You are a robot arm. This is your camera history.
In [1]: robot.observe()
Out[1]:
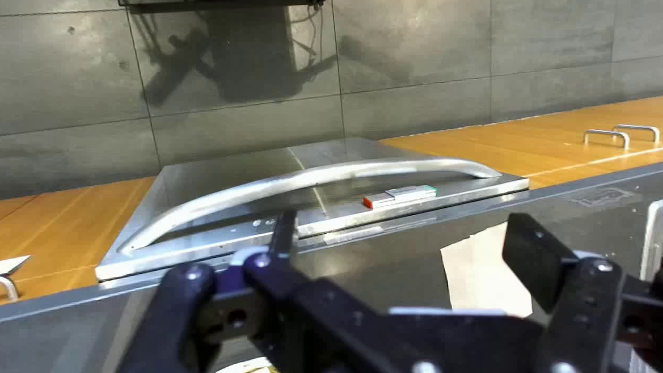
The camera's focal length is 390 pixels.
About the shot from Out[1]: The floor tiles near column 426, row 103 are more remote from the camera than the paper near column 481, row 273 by 92 centimeters.
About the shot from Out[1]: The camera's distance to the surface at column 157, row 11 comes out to 109 centimeters.
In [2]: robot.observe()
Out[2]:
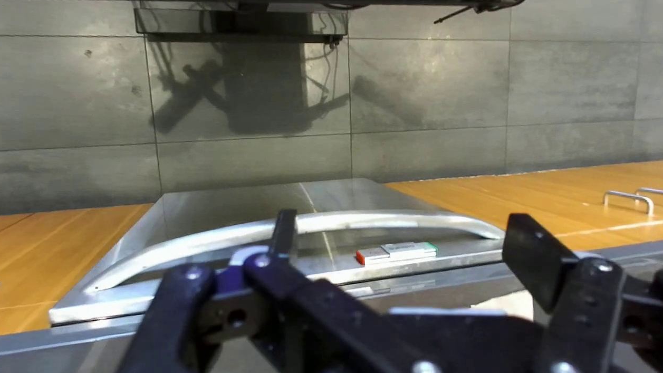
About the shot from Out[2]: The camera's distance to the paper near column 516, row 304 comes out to 47 centimeters.
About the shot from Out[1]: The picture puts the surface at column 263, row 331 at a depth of 12 centimeters.
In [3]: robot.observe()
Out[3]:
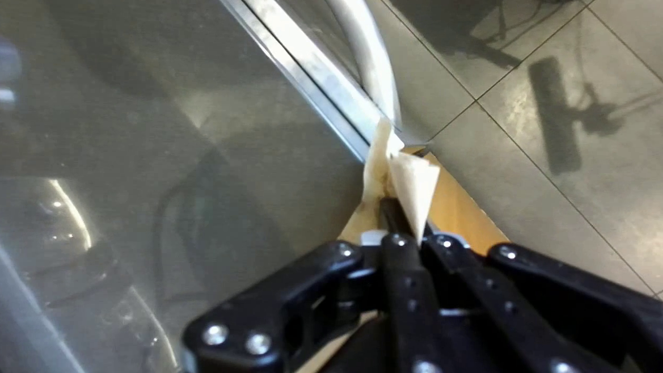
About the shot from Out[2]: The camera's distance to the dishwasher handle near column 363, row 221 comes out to 51 centimeters.
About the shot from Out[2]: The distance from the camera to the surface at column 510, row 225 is 16 centimeters.
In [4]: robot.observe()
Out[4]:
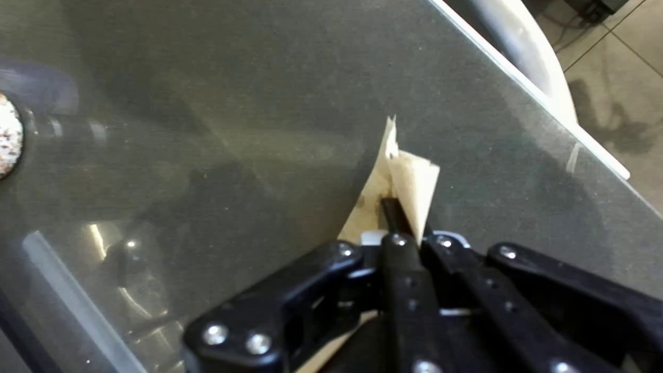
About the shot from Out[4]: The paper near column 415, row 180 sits 15 centimeters from the camera.
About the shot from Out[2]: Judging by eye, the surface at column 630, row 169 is 147 centimeters from the camera.
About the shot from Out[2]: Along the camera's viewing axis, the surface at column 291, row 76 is 122 centimeters out.
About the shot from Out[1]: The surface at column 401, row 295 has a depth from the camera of 50 centimeters.
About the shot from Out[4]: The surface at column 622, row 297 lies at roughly 10 centimeters from the camera.
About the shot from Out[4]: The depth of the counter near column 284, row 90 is 21 centimeters.
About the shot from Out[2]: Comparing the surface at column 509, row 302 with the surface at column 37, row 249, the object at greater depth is the surface at column 37, row 249.
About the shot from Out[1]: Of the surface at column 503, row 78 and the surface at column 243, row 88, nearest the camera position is the surface at column 243, row 88.
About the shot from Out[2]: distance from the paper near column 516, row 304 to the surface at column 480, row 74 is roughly 114 centimeters
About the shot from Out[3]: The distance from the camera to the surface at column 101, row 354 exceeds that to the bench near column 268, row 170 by 6 centimeters.
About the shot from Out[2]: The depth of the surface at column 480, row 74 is 141 centimeters.
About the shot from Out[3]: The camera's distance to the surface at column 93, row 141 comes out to 24 centimeters.
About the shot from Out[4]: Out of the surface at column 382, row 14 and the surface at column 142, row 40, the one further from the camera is the surface at column 142, row 40.
